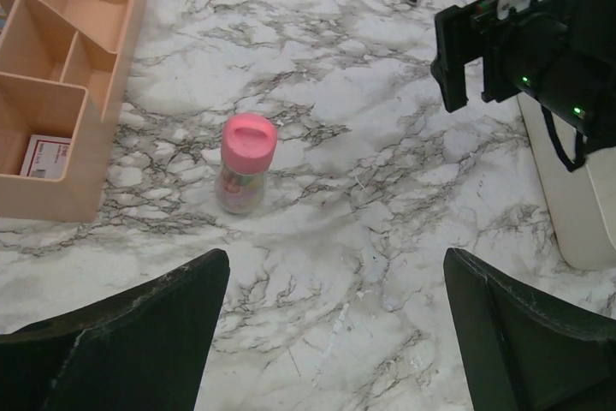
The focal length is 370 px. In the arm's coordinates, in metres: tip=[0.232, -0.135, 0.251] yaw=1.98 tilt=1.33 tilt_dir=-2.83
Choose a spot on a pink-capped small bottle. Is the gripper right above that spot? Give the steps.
Pink-capped small bottle: at (250, 132)
Going straight down, the gripper lands at: (258, 330)
Gap right in the picture ≈ -0.036 m
Gap up in the picture ≈ 0.127 m
Picture right, in the arm's axes = (cos(yaw), sin(yaw)) = (cos(1.98), sin(1.98)) = (-0.398, 0.917)
Picture up, in the arm's axes = (-sin(yaw), cos(yaw)) = (-0.917, -0.398)
Move = gap right × picture right + gap up × picture up = -0.036 × (-0.398, 0.917) + 0.127 × (-0.917, -0.398) = (-0.102, -0.084) m
New position = tip + move = (0.232, -0.135) + (-0.102, -0.084) = (0.130, -0.219) m
Distance to move = √((-0.102)² + (-0.084)²) = 0.132 m
Lined up (within 0.02 m)? 0.132 ≥ 0.02, so no
